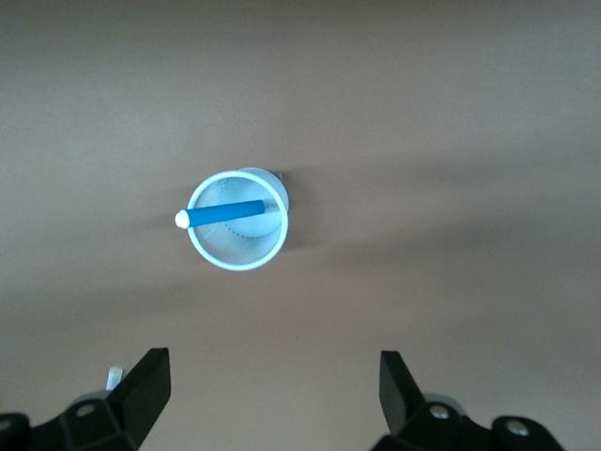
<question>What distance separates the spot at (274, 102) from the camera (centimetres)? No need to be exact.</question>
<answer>The depth is 39 centimetres.</answer>
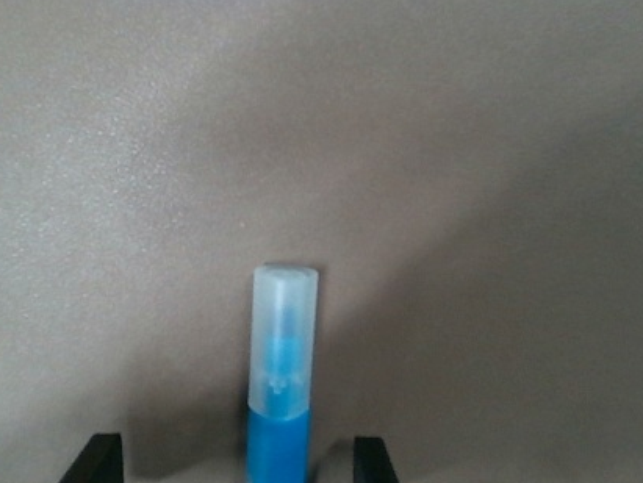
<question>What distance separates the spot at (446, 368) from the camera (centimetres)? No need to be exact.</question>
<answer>The depth is 16 centimetres.</answer>
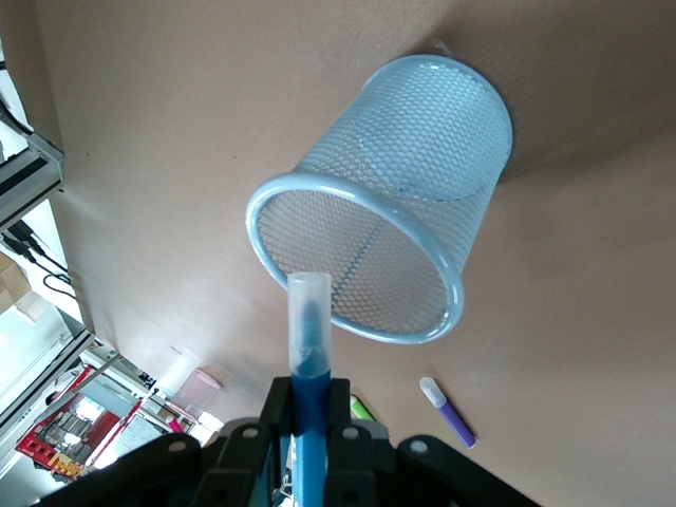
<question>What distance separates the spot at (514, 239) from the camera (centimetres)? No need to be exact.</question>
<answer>The depth is 23 centimetres.</answer>
